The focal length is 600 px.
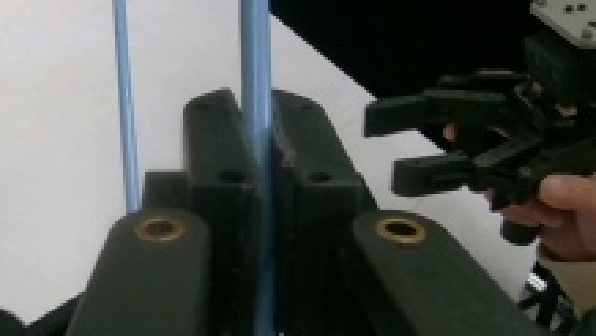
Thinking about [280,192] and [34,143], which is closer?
[280,192]

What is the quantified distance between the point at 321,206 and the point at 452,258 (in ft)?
0.065

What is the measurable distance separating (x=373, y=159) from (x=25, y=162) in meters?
0.295

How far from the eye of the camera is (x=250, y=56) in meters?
0.109

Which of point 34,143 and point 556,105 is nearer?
point 34,143

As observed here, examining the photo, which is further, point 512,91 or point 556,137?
point 512,91

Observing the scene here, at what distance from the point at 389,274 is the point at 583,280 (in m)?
0.407

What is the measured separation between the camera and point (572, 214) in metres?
0.414

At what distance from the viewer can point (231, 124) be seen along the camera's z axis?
10.6 cm

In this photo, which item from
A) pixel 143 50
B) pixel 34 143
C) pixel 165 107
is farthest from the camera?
pixel 143 50

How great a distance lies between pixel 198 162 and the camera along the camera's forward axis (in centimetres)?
9.3

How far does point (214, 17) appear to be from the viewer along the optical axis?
573 mm

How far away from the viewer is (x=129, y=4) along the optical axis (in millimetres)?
519

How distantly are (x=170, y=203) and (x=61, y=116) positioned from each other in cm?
32.4

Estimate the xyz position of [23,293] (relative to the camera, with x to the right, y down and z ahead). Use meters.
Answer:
(-0.141, 0.064, 0.285)

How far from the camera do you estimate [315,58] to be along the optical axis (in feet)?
2.000

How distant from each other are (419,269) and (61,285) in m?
0.270

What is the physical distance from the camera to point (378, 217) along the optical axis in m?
0.085

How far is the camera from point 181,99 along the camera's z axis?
46.2 centimetres

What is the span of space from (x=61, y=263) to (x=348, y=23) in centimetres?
113.0

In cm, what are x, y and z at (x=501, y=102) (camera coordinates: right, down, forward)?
(12.6, -4.1, 40.1)

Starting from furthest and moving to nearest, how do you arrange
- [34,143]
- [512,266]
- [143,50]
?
1. [512,266]
2. [143,50]
3. [34,143]

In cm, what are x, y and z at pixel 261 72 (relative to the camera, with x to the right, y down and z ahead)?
(-0.7, -1.7, 11.0)
